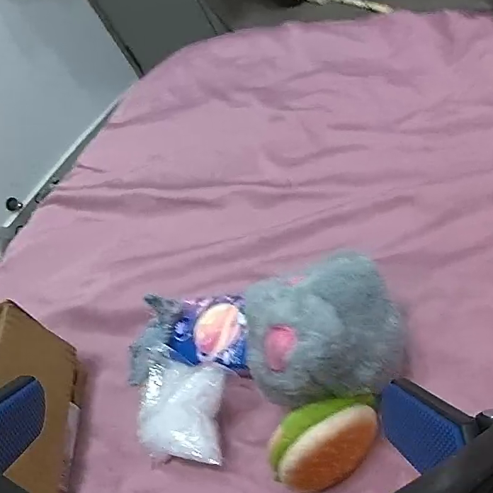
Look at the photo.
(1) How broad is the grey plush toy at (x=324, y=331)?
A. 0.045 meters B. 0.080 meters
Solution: B.
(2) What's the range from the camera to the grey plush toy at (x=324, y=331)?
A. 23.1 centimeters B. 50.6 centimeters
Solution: A.
